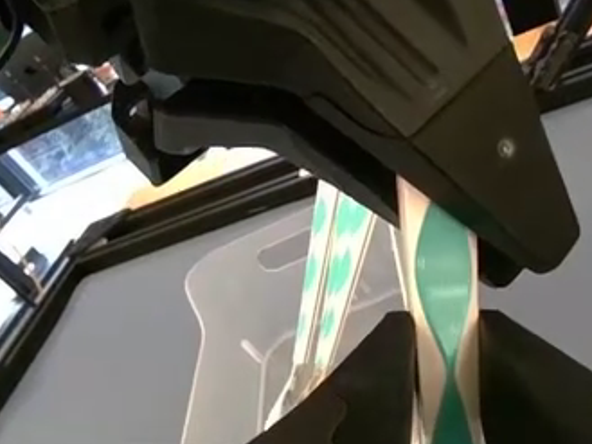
(1) Is pixel [517, 281] more remote from the camera than pixel [207, 200]? Return JSON.
Solution: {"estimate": false}
(2) Please compare pixel [304, 344] and pixel [497, 376] and say which is nearer to the camera. Return JSON.
Solution: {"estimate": "pixel [497, 376]"}
(3) Guess how far pixel [99, 364] is from the lens. (in cm) Return JSON.
Solution: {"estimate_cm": 50.9}
(4) Which is farther out, pixel [373, 310] or pixel [508, 101]? Return JSON.
Solution: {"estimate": "pixel [373, 310]"}
(5) Find the distance between pixel [373, 310] and pixel [497, 376]. (in cm) Return JSON.
Solution: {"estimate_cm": 30.2}
